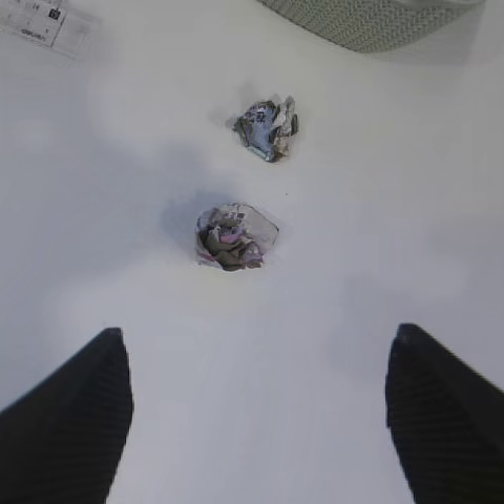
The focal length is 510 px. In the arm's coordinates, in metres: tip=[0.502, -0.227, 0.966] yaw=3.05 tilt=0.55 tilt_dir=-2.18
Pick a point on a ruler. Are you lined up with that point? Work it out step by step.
Ruler: pixel (42, 21)
Where the gripper would land: (158, 292)
Offset right in the picture ≈ -0.062 m
Offset up in the picture ≈ 0.155 m
Picture right, in the arm's axes = (cos(yaw), sin(yaw)) = (cos(3.05), sin(3.05)) = (-0.996, 0.091)
Picture up, in the arm's axes = (-sin(yaw), cos(yaw)) = (-0.091, -0.996)
Move = offset right × picture right + offset up × picture up = -0.062 × (-0.996, 0.091) + 0.155 × (-0.091, -0.996) = (0.048, -0.160) m
New position = tip + move = (0.502, -0.227) + (0.048, -0.160) = (0.550, -0.387) m
Distance to move = √(0.048² + (-0.160)²) = 0.167 m
Lined up (within 0.02 m)? 0.167 ≥ 0.02, so no
